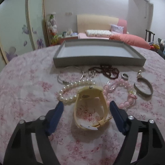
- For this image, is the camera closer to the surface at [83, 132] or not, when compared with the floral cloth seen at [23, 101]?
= yes
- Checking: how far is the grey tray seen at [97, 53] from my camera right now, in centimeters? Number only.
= 29.8
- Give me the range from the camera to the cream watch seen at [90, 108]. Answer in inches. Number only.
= 5.6
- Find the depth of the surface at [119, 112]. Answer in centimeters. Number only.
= 8.0
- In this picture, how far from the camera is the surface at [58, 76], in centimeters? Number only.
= 20.9
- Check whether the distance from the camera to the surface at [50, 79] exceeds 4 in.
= yes
